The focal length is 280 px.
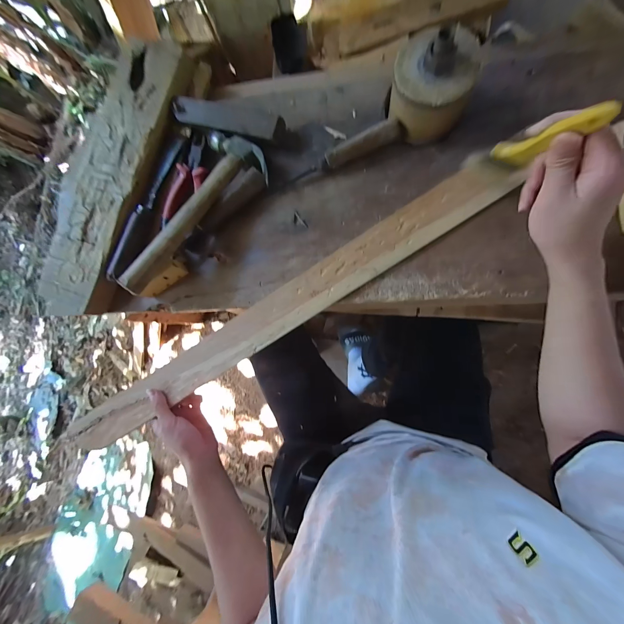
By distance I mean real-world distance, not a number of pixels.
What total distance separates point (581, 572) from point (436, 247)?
335 millimetres

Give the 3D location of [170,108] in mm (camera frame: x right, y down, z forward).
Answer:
(-229, -330, 453)

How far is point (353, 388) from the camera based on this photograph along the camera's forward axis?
95.8 centimetres

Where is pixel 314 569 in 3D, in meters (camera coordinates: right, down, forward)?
(0.002, 0.237, 0.257)

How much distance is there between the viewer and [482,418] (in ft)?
1.94

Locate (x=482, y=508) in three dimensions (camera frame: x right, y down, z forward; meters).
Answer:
(0.161, 0.185, 0.262)

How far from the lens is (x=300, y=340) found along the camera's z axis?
610 millimetres

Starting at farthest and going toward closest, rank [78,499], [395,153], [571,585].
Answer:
[78,499] > [395,153] > [571,585]

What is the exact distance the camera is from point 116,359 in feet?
6.85

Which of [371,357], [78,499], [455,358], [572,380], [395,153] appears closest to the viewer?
[572,380]

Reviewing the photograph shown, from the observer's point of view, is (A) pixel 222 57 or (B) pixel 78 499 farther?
(B) pixel 78 499

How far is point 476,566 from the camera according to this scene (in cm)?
21.2

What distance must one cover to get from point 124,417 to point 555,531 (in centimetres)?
54.5

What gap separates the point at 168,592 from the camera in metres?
1.25

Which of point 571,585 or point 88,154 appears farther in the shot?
point 88,154

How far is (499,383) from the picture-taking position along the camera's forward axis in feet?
3.38

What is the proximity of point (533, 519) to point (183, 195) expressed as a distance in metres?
0.59

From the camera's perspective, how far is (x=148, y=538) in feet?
3.31

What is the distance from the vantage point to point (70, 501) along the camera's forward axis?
70.22 inches

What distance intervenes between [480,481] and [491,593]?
13.1cm

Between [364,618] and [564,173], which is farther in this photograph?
[564,173]

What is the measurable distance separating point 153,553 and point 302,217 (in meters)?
1.33

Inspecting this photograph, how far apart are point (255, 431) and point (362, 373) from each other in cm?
58.1
